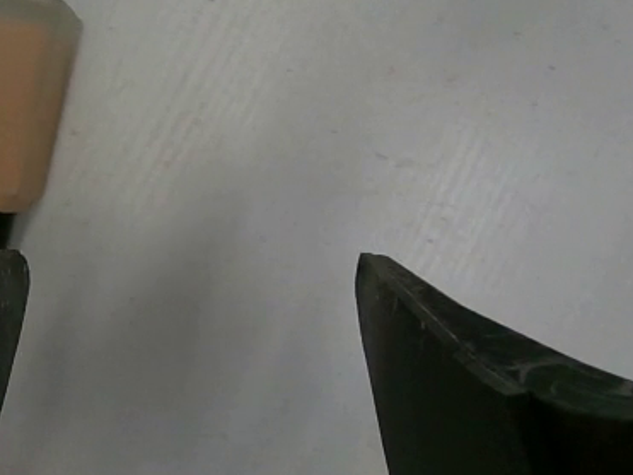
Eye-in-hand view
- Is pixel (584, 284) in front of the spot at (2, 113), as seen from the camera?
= No.
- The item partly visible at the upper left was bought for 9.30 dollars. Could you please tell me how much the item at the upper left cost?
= It cost 9.30 dollars.
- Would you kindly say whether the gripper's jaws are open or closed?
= They are open.
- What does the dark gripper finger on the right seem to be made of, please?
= It seems to be made of dark plastic or rubber.
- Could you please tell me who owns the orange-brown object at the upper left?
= Sorry, the photo can't show that.
